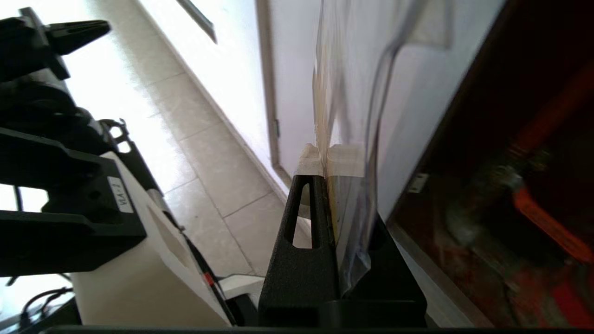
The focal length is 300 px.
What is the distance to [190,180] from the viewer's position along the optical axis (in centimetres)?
165.9

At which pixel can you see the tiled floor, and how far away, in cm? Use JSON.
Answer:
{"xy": [204, 139], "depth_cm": 182.9}

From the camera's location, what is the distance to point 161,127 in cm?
191.7

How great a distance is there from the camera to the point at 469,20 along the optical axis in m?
0.188

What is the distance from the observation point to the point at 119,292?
0.211 meters

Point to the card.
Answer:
(345, 83)

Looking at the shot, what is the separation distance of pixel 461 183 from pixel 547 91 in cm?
13.9

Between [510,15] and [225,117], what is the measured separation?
1.754 meters

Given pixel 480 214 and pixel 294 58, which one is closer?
pixel 480 214

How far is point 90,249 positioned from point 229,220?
4.377 ft

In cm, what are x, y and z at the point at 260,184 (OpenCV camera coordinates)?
(-20.3, 8.8, 161.5)

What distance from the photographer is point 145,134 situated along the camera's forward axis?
1884mm

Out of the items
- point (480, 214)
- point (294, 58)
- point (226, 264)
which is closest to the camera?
point (480, 214)

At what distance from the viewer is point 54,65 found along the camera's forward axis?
0.393m

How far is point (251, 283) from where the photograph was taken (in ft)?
3.521

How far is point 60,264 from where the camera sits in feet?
0.619

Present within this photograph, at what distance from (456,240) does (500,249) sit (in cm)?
5.0

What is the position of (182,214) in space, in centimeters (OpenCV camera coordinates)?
(-58.5, 23.1, 152.5)

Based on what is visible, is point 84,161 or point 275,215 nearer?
point 84,161
